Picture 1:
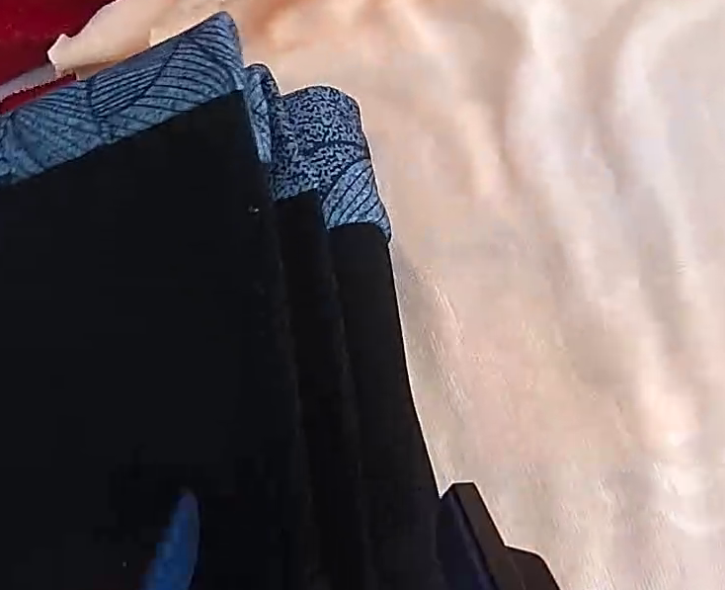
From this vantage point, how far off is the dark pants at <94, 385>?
about 137 mm
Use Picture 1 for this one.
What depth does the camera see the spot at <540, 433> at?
about 164 mm
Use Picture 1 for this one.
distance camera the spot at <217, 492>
about 124 mm
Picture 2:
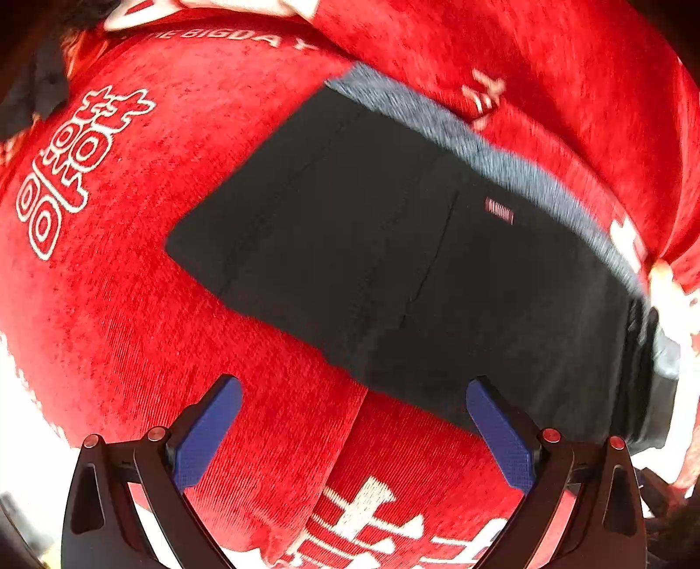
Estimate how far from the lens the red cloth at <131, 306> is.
about 110 mm
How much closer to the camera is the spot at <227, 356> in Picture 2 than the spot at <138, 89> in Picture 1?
36 mm
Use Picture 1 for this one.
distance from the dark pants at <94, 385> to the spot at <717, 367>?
about 174 mm
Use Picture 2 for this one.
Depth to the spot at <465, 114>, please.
about 183 mm
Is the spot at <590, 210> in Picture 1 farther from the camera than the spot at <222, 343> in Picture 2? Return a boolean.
true
